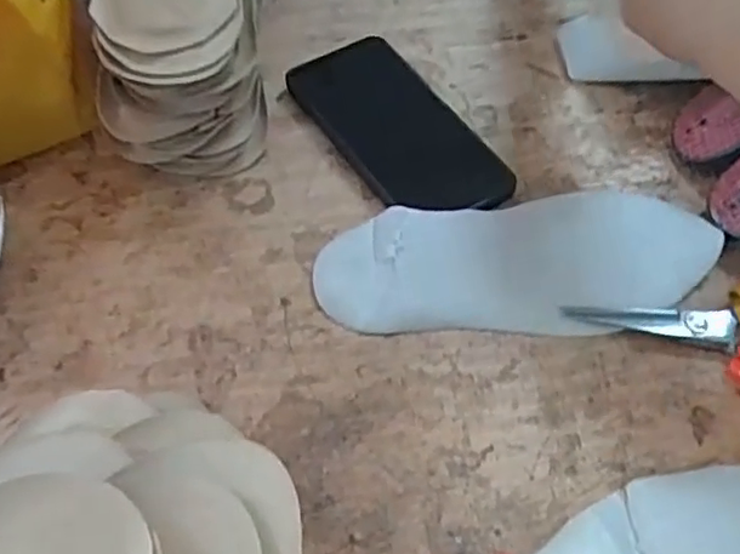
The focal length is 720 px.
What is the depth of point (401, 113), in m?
0.46
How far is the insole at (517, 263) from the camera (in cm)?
41.4
